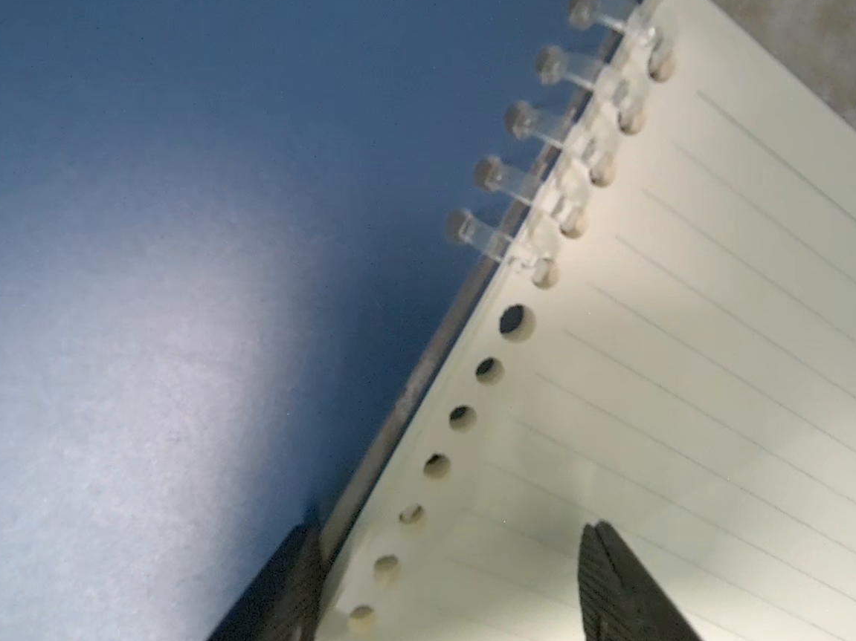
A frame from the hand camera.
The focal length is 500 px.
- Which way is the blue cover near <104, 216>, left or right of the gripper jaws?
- Pretty sure it's left.
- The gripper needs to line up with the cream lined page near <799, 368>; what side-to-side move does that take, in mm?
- I'd say 78 mm to the right.
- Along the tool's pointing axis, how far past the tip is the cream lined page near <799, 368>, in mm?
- 28 mm more.
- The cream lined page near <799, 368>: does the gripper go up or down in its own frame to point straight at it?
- The gripper should go up.
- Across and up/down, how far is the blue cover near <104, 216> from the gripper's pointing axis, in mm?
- Move the gripper 55 mm to the left and 58 mm up.
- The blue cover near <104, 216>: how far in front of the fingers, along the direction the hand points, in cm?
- Looks like 1.4 cm.
